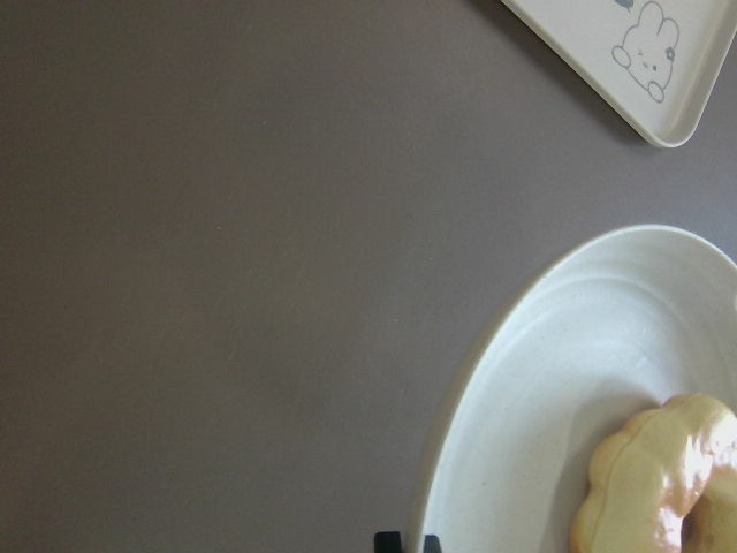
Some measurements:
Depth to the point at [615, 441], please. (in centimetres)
18.6 centimetres
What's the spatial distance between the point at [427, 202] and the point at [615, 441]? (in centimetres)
17.7 centimetres
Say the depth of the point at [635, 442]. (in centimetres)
18.3 centimetres
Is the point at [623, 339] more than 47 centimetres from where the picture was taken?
no
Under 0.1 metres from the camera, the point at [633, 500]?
no
